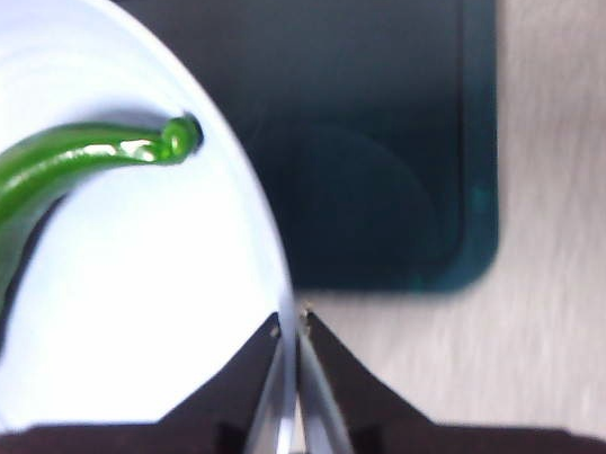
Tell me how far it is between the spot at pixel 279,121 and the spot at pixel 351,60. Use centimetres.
About 4 centimetres apart.
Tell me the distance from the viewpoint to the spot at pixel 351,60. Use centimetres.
Around 22 centimetres.
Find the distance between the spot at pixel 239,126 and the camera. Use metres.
I'd say 0.24 metres.
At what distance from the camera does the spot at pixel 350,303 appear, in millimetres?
Close to 223 millimetres.
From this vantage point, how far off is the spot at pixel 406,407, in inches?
It's about 3 inches away.
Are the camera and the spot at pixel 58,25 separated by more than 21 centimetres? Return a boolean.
false
